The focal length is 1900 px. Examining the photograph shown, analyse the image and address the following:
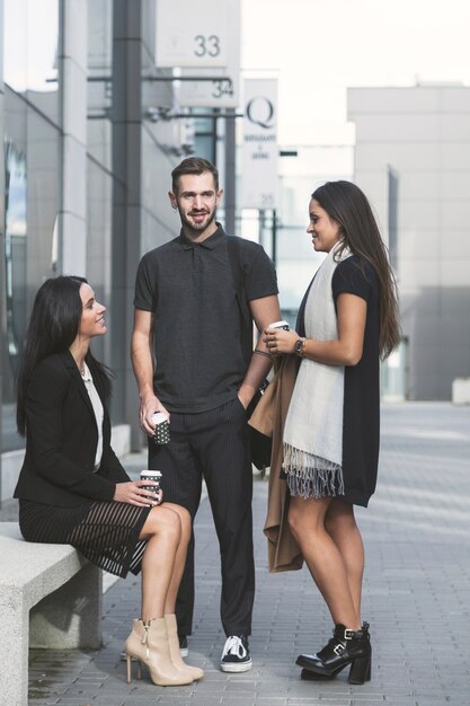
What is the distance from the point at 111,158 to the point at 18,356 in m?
8.28

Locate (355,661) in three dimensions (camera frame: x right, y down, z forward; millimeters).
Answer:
(496, 1268, 7799)

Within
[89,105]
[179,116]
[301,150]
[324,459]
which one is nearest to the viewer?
[324,459]

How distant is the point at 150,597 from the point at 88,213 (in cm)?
1650

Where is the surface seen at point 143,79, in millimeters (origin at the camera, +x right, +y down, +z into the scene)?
(-1330, -3983, 27625)

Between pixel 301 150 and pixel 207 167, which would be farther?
pixel 301 150

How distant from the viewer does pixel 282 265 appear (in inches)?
2973

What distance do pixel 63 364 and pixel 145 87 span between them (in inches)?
813

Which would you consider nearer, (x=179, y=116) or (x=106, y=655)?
(x=106, y=655)

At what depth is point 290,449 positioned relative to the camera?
7.69 m

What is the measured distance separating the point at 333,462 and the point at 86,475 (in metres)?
0.98

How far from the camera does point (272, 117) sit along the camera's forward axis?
38.1 m

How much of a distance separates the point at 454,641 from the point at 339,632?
53.8 inches

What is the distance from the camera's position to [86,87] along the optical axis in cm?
2287

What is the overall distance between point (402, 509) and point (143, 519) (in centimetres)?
1012

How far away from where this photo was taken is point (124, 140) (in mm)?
27085

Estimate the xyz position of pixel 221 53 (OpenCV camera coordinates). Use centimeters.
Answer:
(-19, -414, 2625)

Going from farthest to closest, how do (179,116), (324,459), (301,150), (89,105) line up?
(301,150) → (179,116) → (89,105) → (324,459)

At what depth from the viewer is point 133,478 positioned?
778 inches

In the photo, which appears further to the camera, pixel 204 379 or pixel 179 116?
pixel 179 116

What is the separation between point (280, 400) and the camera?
26.0 feet

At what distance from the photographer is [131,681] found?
7783 mm

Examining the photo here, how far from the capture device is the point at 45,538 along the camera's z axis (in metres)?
7.69
